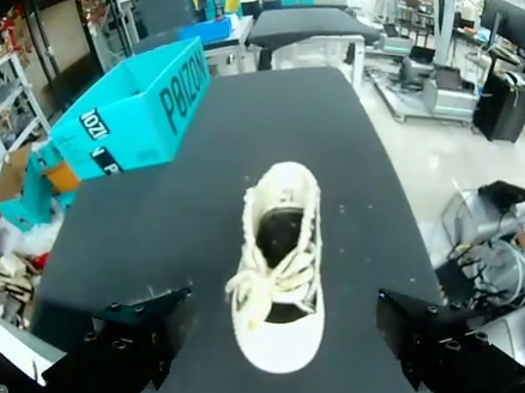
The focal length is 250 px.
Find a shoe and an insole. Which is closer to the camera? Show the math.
Shoe: at (275, 288), depth ≈ 21.7 cm
Insole: at (278, 235), depth ≈ 25.4 cm
Comparison: 21.7 < 25.4
Answer: shoe
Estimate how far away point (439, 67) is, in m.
1.497
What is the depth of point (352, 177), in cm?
40.2
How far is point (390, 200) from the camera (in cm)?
36.9
